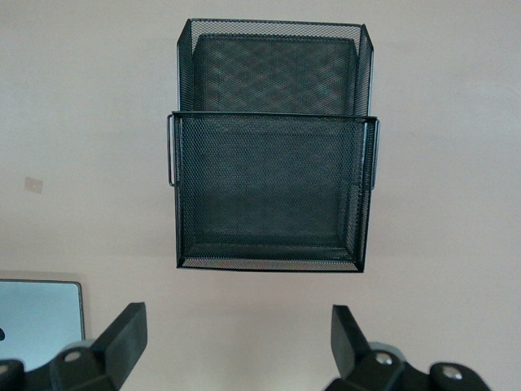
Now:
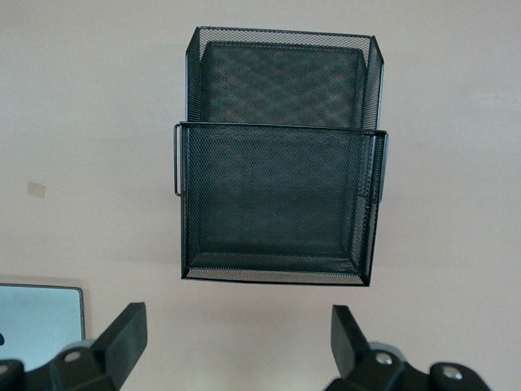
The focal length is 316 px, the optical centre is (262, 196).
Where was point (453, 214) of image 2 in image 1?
[446, 202]
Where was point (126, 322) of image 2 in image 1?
on the gripper
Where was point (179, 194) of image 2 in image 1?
[173, 184]
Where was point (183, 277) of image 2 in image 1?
[179, 266]
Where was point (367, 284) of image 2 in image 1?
[361, 271]
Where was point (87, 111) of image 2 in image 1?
[81, 105]
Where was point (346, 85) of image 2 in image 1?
[336, 74]
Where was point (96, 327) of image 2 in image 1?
[95, 321]
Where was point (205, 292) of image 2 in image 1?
[202, 283]
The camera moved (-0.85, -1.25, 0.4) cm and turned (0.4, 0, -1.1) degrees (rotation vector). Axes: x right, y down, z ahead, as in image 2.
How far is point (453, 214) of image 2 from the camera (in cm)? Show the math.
Match in image 1: (446, 202)
Lens distortion: small
Corrected for the turn = (446, 202) rotated by (-0.4, 0, 1.1) degrees = (446, 208)
Disparity in x = 446 - 453 = -7 px, too small to triangulate
Depth ≈ 54.9 cm
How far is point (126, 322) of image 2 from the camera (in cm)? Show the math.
Match in image 1: it moves with the camera, so can't triangulate
Depth ≈ 12.9 cm
